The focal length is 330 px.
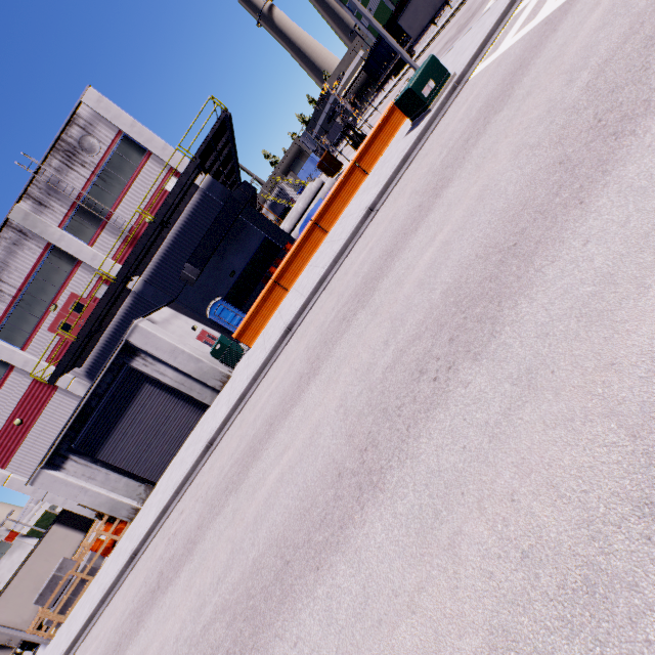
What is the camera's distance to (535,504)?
2287 millimetres

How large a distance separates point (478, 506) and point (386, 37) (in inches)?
728

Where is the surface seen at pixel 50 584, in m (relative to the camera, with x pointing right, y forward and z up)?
(-13.74, 16.25, -12.77)

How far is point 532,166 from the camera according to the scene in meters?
4.70

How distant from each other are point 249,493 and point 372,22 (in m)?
18.5

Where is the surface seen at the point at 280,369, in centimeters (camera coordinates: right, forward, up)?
(-142, 997, -129)

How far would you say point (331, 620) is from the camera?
126 inches

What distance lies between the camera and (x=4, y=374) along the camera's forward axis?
20922 mm

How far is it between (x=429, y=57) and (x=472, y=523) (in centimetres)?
1397

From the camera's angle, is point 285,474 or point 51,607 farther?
point 51,607

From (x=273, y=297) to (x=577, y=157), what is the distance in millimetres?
12883

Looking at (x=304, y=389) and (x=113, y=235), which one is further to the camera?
(x=113, y=235)

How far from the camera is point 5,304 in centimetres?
2017

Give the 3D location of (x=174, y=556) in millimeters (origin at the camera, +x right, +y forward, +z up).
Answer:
(-3946, 8445, -5899)

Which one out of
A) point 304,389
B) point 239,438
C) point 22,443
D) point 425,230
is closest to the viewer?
point 425,230

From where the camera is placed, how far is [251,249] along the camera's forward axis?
2262cm

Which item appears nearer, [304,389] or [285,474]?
[285,474]

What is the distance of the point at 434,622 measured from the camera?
240cm

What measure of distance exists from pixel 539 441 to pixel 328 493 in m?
2.84

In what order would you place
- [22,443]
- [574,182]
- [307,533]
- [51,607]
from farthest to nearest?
[22,443] → [51,607] → [307,533] → [574,182]

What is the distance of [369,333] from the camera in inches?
241

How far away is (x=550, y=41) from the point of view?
6.75 metres

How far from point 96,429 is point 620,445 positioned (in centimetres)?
1892
